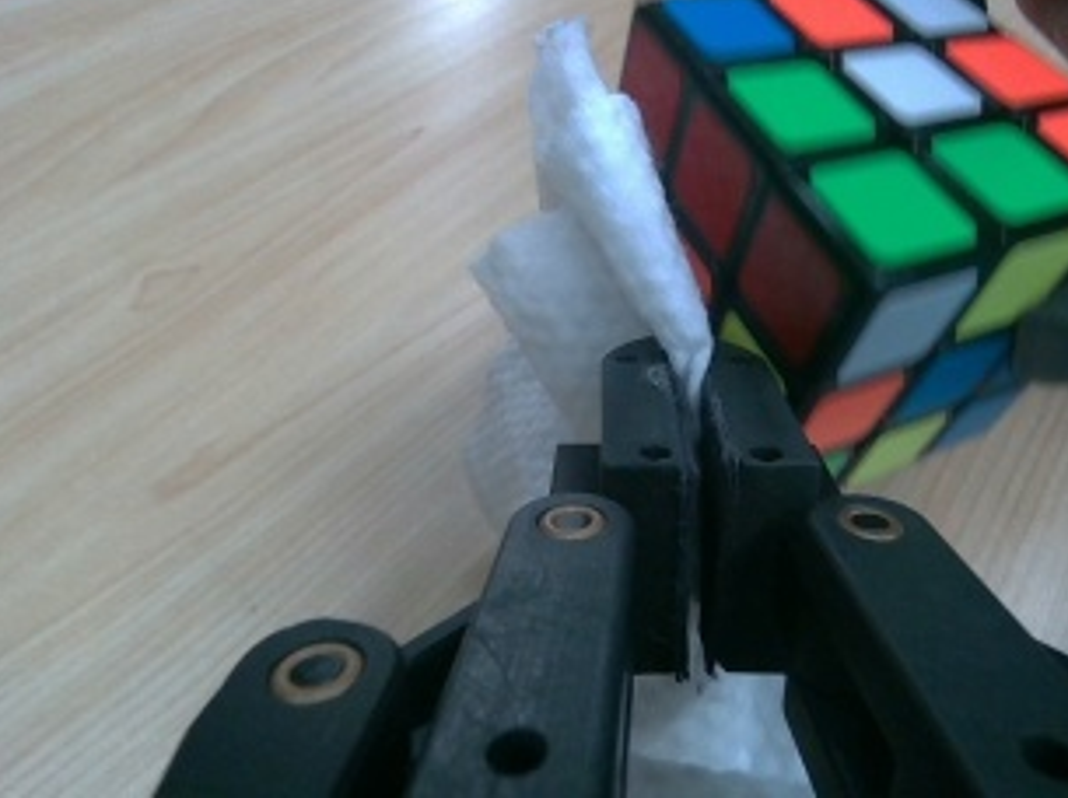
Operator: Camera-to-white crinkly paper tissue range?
Robot: ~10.4 cm
Operator: the colourful plastic puzzle cube how wide
Robot: ~6.3 cm
